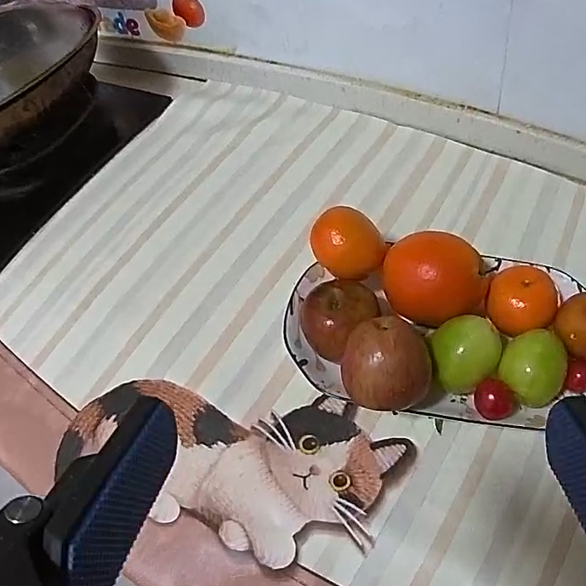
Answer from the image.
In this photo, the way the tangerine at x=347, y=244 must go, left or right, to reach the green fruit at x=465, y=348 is right.
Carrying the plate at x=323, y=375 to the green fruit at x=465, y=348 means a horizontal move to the right in the frame.
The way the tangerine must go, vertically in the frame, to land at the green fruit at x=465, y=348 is down.
